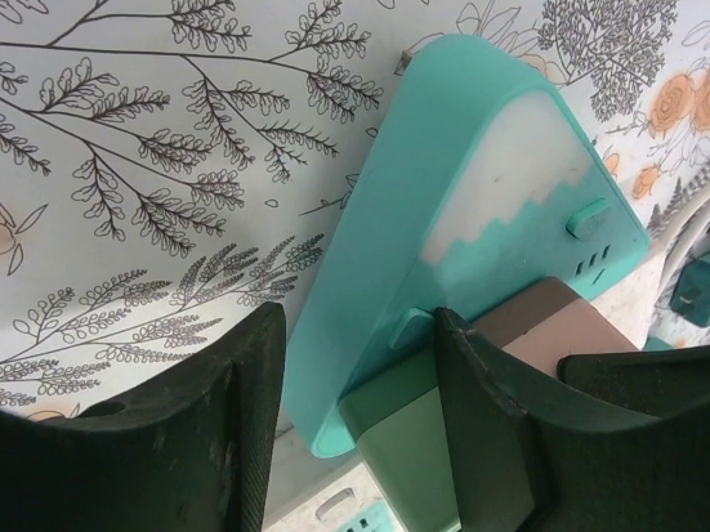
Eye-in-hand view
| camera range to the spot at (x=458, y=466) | 11 centimeters. |
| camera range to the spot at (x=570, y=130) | 12 centimeters. |
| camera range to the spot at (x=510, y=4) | 16 centimeters. |
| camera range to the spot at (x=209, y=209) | 14 centimeters. |
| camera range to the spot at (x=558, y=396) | 8 centimeters. |
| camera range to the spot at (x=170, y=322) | 15 centimeters. |
